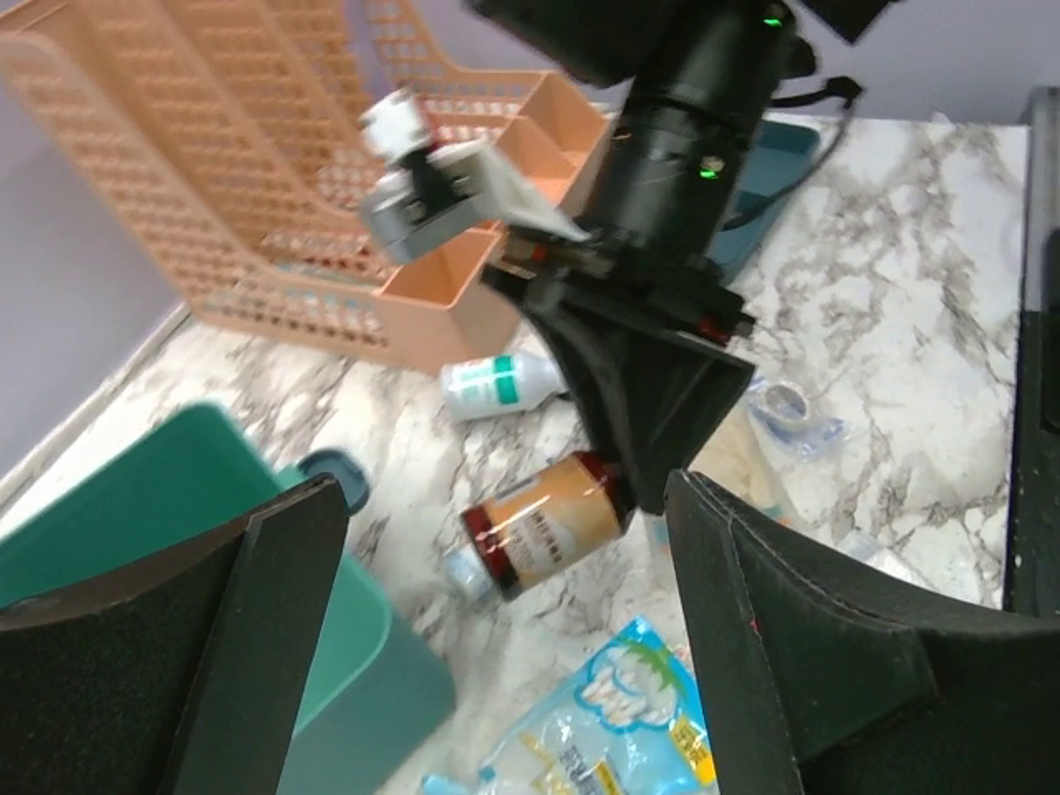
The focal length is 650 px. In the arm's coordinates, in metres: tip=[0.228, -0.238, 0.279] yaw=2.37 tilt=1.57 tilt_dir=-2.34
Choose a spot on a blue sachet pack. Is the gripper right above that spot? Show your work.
Blue sachet pack: at (620, 729)
Going straight down, the gripper lands at: (615, 737)
Offset right in the picture ≈ 0.004 m
Offset up in the picture ≈ 0.003 m
Picture right, in the arm's axes = (cos(yaw), sin(yaw)) = (cos(2.37), sin(2.37)) = (-0.717, 0.697)
Picture up, in the arm's axes = (-sin(yaw), cos(yaw)) = (-0.697, -0.717)
Move = offset right * picture right + offset up * picture up = 0.004 * (-0.717, 0.697) + 0.003 * (-0.697, -0.717) = (-0.005, 0.001) m
New position = tip + move = (0.228, -0.238) + (-0.005, 0.001) = (0.223, -0.237) m
Length of the move = sqrt((-0.005)^2 + 0.001^2) = 0.005 m
Lined up (within 0.02 m)? 0.005 < 0.02, so yes
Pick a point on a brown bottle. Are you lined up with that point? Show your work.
Brown bottle: at (565, 512)
Going straight down, the gripper lands at: (615, 737)
Offset right in the picture ≈ -0.002 m
Offset up in the picture ≈ 0.059 m
Picture right, in the arm's axes = (cos(yaw), sin(yaw)) = (cos(2.37), sin(2.37)) = (-0.717, 0.697)
Picture up, in the arm's axes = (-sin(yaw), cos(yaw)) = (-0.697, -0.717)
Move = offset right * picture right + offset up * picture up = -0.002 * (-0.717, 0.697) + 0.059 * (-0.697, -0.717) = (-0.040, -0.044) m
New position = tip + move = (0.228, -0.238) + (-0.040, -0.044) = (0.188, -0.282) m
Length of the move = sqrt((-0.040)^2 + (-0.044)^2) = 0.059 m
Lined up (within 0.02 m)? 0.059 >= 0.02, so no
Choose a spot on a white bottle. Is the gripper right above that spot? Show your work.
White bottle: at (502, 385)
Going straight down, the gripper lands at: (615, 737)
Offset right in the picture ≈ -0.058 m
Offset up in the picture ≈ 0.231 m
Picture right, in the arm's axes = (cos(yaw), sin(yaw)) = (cos(2.37), sin(2.37)) = (-0.717, 0.697)
Picture up, in the arm's axes = (-sin(yaw), cos(yaw)) = (-0.697, -0.717)
Move = offset right * picture right + offset up * picture up = -0.058 * (-0.717, 0.697) + 0.231 * (-0.697, -0.717) = (-0.119, -0.206) m
New position = tip + move = (0.228, -0.238) + (-0.119, -0.206) = (0.109, -0.444) m
Length of the move = sqrt((-0.119)^2 + (-0.206)^2) = 0.238 m
Lined up (within 0.02 m)? 0.238 >= 0.02, so no
